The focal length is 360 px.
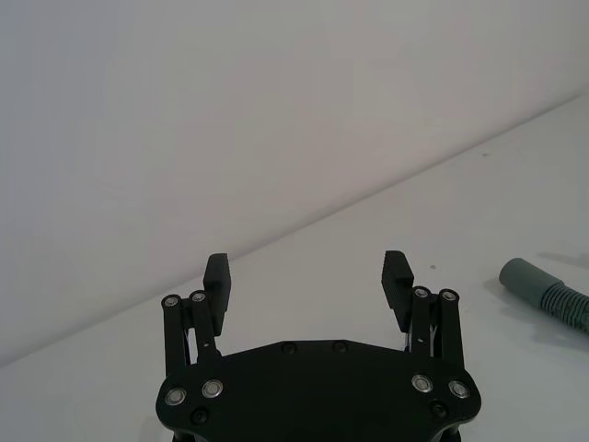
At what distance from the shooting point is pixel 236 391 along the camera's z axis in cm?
9.4

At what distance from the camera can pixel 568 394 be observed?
22.6 centimetres

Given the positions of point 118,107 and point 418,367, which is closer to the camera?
point 418,367

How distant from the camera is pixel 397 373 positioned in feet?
0.320

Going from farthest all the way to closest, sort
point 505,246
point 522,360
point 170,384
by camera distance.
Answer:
point 505,246 > point 522,360 > point 170,384

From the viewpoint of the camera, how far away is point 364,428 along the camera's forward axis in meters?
0.084

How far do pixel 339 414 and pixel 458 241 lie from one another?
32.8 centimetres

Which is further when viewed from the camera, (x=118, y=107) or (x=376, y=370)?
(x=118, y=107)

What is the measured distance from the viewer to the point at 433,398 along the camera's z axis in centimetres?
9.1

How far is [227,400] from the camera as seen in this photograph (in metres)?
0.091

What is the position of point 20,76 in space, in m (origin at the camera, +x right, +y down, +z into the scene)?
(-0.211, -0.112, 0.277)

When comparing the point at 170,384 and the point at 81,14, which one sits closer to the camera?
the point at 170,384

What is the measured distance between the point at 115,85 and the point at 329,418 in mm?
325

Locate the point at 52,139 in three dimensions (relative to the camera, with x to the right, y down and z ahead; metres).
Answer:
(-0.204, -0.070, 0.305)

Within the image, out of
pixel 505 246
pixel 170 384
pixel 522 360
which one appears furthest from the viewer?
pixel 505 246

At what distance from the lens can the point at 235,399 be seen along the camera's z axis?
0.092 meters

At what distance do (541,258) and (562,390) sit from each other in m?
0.145

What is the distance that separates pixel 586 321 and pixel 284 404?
26.4cm

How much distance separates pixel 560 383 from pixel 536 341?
0.034 metres

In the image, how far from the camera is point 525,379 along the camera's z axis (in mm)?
237

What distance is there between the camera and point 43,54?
279 millimetres

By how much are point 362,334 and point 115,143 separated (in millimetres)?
278

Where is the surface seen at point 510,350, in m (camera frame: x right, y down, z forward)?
(0.155, 0.092, 0.257)
